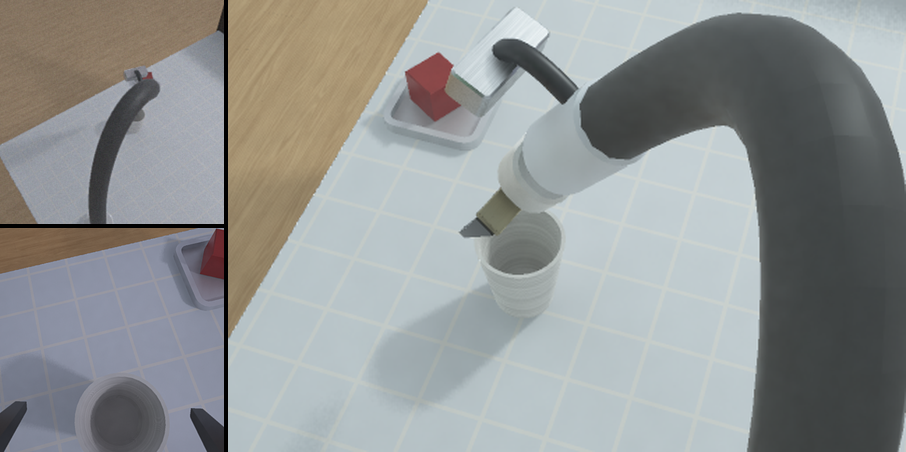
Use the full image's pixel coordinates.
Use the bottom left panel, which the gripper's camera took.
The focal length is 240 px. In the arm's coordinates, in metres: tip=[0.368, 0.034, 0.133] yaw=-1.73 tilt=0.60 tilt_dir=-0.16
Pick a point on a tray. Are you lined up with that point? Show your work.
Tray: at (210, 286)
Going straight down, the gripper lands at: (107, 413)
Offset right in the picture ≈ 0.127 m
Offset up in the picture ≈ 0.158 m
Picture right, in the arm's axes = (cos(yaw), sin(yaw)) = (cos(-1.73), sin(-1.73)) = (-0.159, -0.987)
Picture up, in the arm's axes = (-sin(yaw), cos(yaw)) = (0.987, -0.159)
Move = offset right × picture right + offset up × picture up = 0.127 × (-0.159, -0.987) + 0.158 × (0.987, -0.159) = (0.136, -0.150) m
Goal = tip + move = (0.368, 0.034) + (0.136, -0.150) = (0.504, -0.116) m
Distance to move = √(0.136² + (-0.150)²) = 0.202 m
Lined up (within 0.02 m)? 0.202 ≥ 0.02, so no
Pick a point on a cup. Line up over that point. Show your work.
Cup: at (122, 416)
Going straight down, the gripper lands at: (107, 413)
Offset right in the picture ≈ 0.016 m
Offset up in the picture ≈ -0.003 m
Picture right, in the arm's axes = (cos(yaw), sin(yaw)) = (cos(-1.73), sin(-1.73)) = (-0.159, -0.987)
Picture up, in the arm's axes = (-sin(yaw), cos(yaw)) = (0.987, -0.159)
Move = offset right × picture right + offset up × picture up = 0.016 × (-0.159, -0.987) + (-0.003) × (0.987, -0.159) = (-0.006, -0.015) m
Goal = tip + move = (0.368, 0.034) + (-0.006, -0.015) = (0.362, 0.019) m
Distance to move = √((-0.006)² + (-0.015)²) = 0.016 m
Lined up before the move (within 0.02 m)? 0.016 < 0.02, so yes
